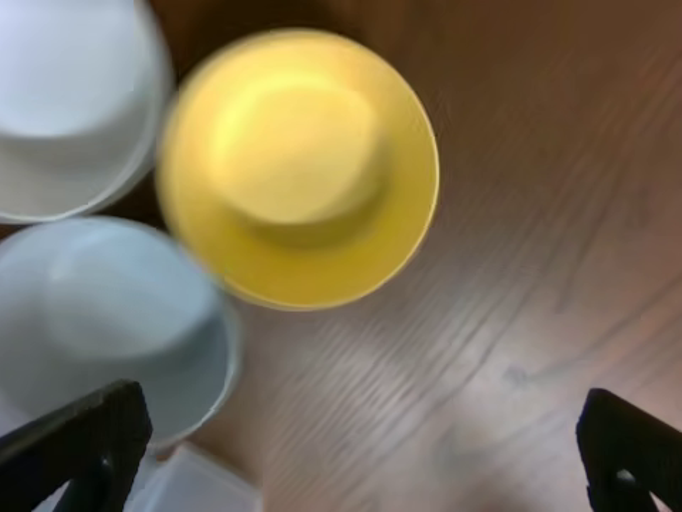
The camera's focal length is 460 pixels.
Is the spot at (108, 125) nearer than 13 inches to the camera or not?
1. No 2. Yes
2
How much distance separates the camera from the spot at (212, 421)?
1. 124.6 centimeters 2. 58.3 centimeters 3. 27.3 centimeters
3
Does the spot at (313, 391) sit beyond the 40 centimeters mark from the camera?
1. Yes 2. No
2
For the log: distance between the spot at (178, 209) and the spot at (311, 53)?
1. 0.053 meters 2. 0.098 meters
2
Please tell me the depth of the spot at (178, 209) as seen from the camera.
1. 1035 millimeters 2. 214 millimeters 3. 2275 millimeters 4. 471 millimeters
2
